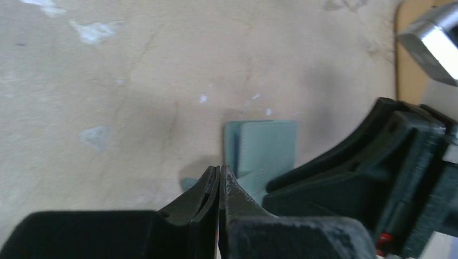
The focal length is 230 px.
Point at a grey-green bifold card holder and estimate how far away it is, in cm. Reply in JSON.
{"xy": [260, 140], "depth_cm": 20.1}
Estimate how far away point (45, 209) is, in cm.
14.6
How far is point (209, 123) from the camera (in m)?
0.199
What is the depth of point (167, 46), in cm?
17.6
